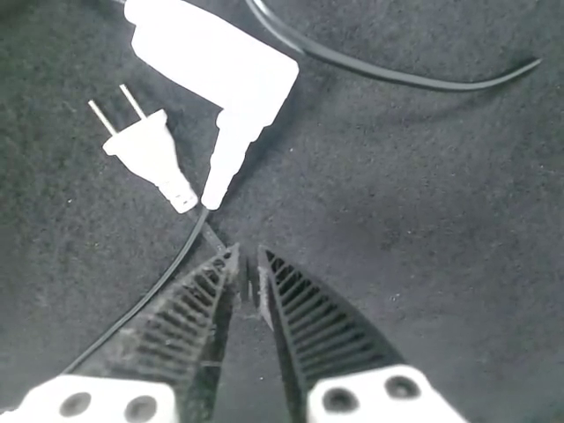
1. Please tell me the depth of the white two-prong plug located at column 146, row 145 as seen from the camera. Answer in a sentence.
The range from the camera to the white two-prong plug located at column 146, row 145 is 15.2 cm.
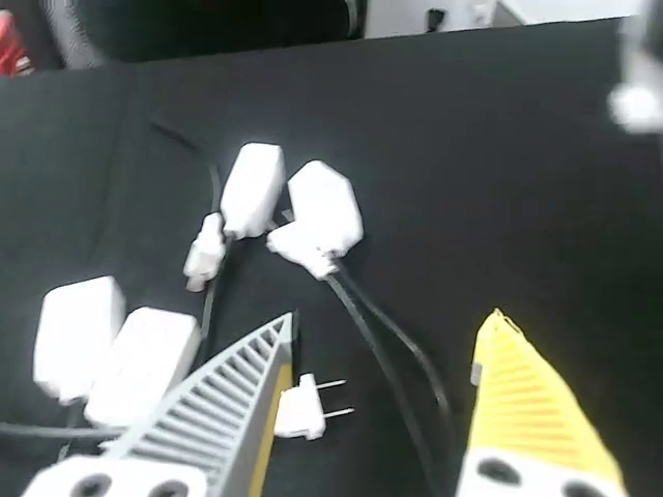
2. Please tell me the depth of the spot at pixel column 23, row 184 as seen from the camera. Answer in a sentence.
The range from the camera to the spot at pixel column 23, row 184 is 29.5 cm.
